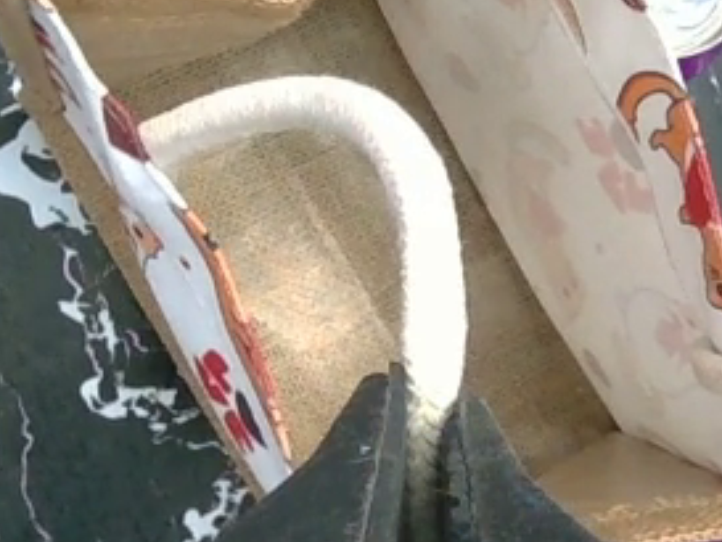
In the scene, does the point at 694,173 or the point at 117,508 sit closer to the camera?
the point at 694,173

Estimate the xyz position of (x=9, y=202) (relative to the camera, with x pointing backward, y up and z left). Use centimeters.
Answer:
(-35.5, 2.3, 11.6)

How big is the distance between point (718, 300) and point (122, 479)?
0.693 ft

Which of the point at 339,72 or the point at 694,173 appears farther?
the point at 339,72

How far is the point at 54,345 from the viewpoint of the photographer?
357mm

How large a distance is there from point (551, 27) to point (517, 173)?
0.075m

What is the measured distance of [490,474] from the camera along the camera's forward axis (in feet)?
0.347

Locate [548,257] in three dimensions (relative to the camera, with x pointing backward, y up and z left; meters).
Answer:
(-0.342, 0.004, -0.063)

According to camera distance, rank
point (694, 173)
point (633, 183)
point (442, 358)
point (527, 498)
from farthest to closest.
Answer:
point (633, 183) → point (694, 173) → point (442, 358) → point (527, 498)

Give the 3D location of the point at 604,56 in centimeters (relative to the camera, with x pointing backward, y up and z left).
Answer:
(-25.3, 5.3, -6.0)

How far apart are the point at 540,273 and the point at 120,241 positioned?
141 mm

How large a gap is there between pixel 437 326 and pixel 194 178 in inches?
9.31

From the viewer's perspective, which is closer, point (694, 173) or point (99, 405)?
point (694, 173)

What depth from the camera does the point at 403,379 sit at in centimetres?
14.1

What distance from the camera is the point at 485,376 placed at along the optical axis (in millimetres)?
379

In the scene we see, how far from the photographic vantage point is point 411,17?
337 mm

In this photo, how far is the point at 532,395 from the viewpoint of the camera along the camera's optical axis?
1.245 ft

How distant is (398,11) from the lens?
1.127 feet

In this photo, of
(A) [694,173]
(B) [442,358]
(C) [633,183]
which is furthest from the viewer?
(C) [633,183]

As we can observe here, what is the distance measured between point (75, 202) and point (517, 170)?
14.9 cm

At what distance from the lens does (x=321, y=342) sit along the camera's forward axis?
37.2 cm

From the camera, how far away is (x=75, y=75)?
211mm

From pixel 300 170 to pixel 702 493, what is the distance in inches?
6.93
